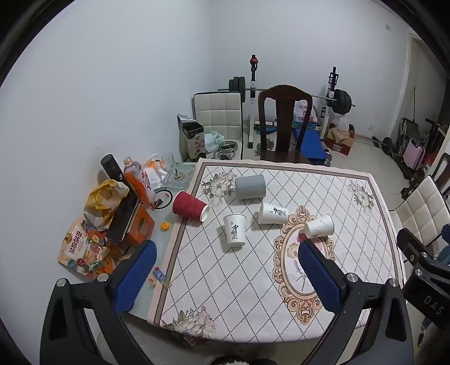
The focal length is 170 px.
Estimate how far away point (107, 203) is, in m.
0.485
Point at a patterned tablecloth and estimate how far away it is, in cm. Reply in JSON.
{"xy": [309, 314], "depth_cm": 36.3}
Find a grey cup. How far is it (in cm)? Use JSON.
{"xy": [250, 187], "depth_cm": 60.8}
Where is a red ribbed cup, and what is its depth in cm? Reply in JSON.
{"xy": [190, 207], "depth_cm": 57.2}
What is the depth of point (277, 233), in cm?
55.9
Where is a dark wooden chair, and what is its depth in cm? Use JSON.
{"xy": [284, 123], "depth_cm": 123.3}
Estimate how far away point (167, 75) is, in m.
0.854
